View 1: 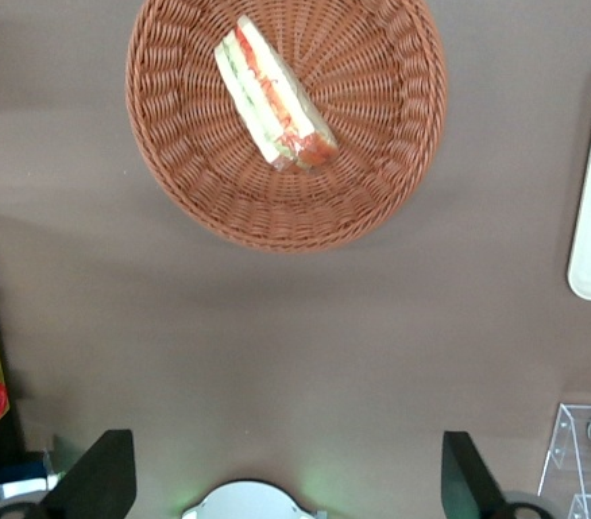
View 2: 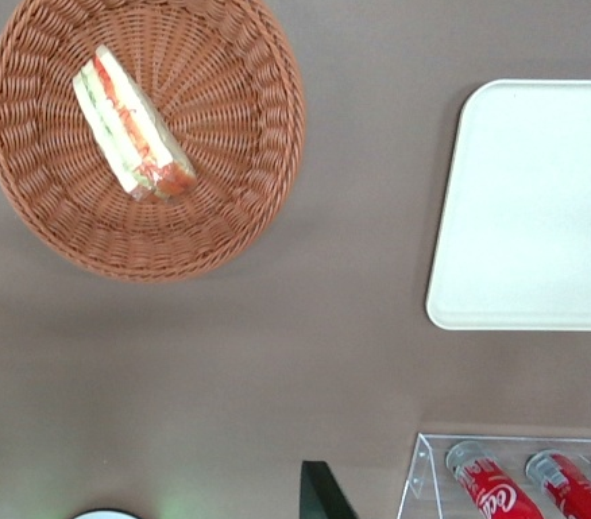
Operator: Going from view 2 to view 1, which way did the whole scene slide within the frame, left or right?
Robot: Right
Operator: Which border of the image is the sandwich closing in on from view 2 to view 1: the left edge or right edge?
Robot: Right edge
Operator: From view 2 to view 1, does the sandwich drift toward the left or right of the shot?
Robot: Right
